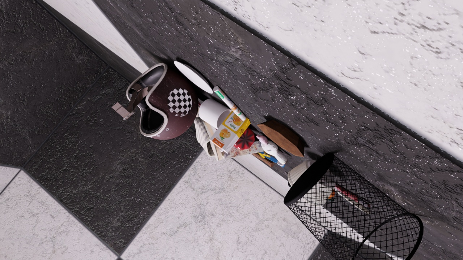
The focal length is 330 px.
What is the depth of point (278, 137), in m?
0.786
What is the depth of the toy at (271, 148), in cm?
103.3
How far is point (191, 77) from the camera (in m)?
0.912
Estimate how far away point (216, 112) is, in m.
1.017
